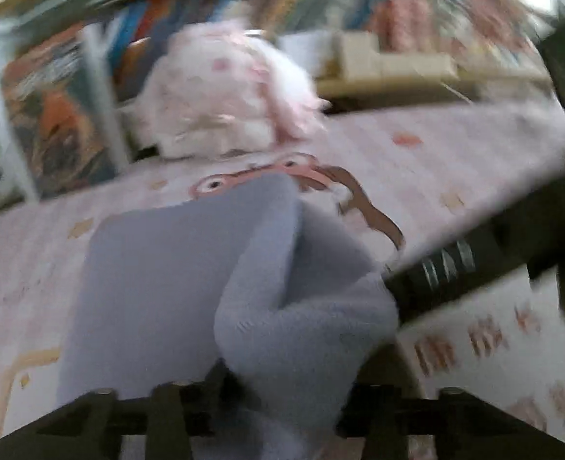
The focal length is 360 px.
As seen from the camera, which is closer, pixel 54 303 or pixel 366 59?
pixel 54 303

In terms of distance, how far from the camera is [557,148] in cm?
37.3

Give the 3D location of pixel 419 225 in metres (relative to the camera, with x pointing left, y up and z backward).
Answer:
(-0.115, 0.006, -0.292)

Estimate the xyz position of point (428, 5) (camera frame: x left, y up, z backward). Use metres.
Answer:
(-0.235, 0.375, -0.479)

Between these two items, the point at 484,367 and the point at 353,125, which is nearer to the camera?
the point at 484,367

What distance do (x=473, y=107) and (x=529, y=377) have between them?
454 mm

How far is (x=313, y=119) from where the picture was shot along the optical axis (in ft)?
1.450

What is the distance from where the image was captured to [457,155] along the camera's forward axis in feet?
1.245

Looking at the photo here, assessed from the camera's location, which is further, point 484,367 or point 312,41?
point 312,41

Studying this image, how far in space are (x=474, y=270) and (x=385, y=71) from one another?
1.579 feet

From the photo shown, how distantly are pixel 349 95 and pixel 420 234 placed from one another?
1.042ft

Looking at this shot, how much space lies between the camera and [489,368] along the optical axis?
179mm

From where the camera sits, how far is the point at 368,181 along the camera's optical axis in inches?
14.04

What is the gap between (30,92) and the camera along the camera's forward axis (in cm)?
41.4

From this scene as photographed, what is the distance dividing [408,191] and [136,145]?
388mm

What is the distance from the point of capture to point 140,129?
47.8cm

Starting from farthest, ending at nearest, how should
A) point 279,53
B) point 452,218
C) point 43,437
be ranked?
1. point 279,53
2. point 452,218
3. point 43,437

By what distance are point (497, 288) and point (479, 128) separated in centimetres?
29.6

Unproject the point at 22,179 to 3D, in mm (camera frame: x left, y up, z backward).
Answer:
(429, 100, -491)

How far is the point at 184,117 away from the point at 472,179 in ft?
1.118

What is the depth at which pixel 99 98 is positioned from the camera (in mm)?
428

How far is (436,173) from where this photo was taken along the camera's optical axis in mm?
352

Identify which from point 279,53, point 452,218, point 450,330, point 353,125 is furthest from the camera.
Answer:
point 353,125
